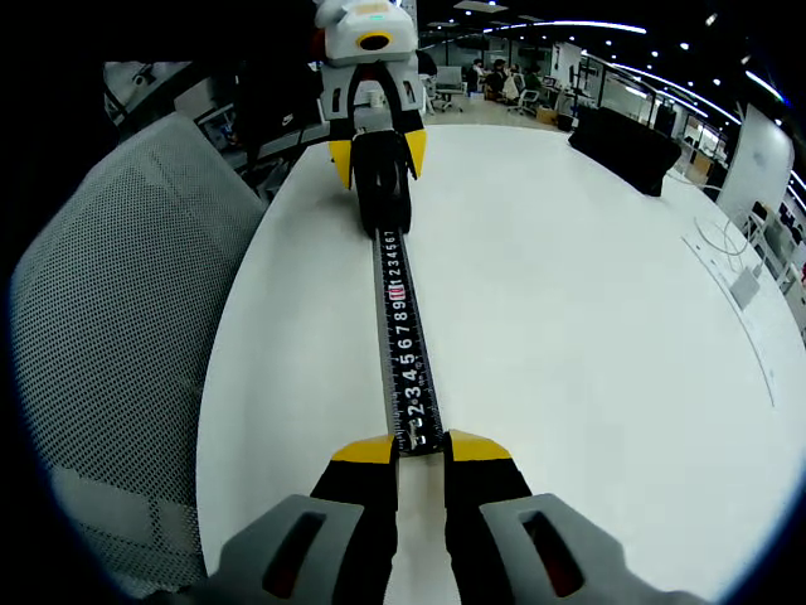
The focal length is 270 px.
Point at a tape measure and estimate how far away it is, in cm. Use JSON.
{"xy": [407, 377], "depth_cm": 13.8}
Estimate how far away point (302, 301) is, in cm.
19.4
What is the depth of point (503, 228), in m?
0.24
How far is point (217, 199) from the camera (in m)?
0.23
